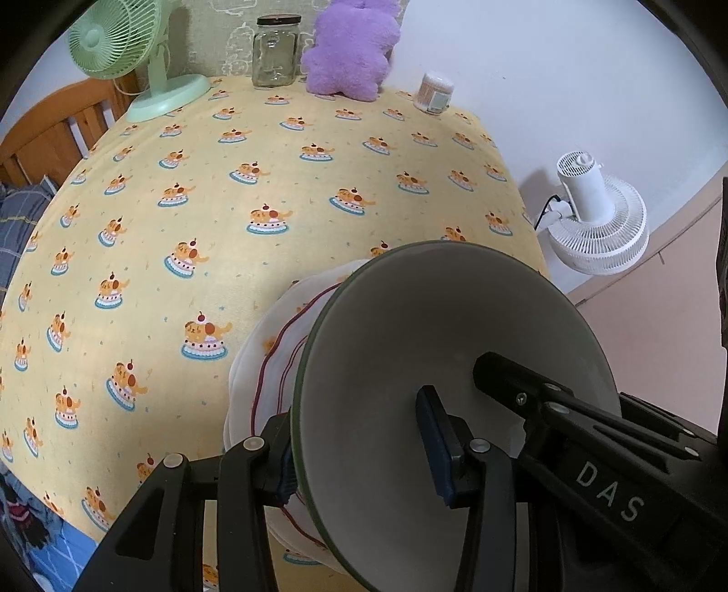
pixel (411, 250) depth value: 0.091 metres.
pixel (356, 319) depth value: 0.084 metres.
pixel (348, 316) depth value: 0.080 metres.
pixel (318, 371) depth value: 0.068 metres.
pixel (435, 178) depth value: 0.303 metres.
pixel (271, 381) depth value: 0.134 metres.
